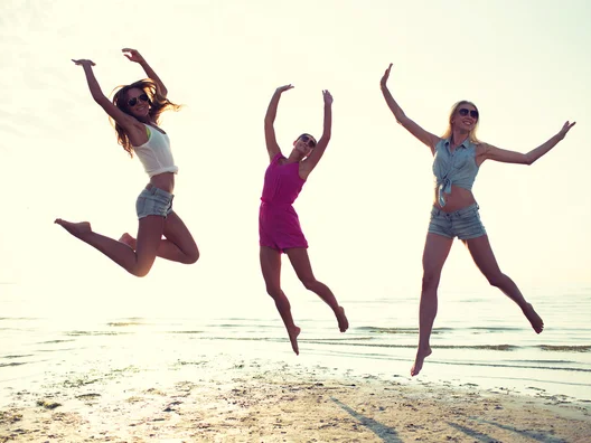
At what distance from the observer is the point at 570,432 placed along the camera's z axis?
4860 mm

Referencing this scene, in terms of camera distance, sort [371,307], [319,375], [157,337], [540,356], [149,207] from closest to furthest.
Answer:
1. [149,207]
2. [319,375]
3. [540,356]
4. [157,337]
5. [371,307]

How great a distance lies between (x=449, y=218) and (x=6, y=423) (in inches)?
190

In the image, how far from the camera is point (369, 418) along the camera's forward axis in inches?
209

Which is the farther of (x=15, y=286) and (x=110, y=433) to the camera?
(x=15, y=286)

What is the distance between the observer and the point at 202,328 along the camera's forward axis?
15.4m

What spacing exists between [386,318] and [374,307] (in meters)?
5.04

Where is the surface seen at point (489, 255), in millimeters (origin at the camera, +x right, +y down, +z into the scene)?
(2059, 362, 6055)

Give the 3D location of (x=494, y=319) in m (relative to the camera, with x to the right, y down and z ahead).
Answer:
(6.05, 2.98, 17.39)

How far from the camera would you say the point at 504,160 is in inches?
239

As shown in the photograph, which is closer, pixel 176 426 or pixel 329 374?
pixel 176 426

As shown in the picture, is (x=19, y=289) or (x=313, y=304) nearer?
(x=313, y=304)

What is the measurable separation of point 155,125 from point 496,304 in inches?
808

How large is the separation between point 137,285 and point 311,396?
40912 millimetres

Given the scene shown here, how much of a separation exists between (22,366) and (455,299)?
22697 mm

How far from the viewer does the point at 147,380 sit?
7359mm

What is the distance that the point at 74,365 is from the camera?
8.92 meters

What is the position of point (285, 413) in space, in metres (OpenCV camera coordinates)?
(-0.09, 1.86, 5.52)

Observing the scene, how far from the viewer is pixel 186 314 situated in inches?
793

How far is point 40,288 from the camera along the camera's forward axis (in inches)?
1843

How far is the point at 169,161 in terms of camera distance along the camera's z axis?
601 centimetres

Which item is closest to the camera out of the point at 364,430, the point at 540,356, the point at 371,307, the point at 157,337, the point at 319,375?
the point at 364,430

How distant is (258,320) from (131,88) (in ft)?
40.1
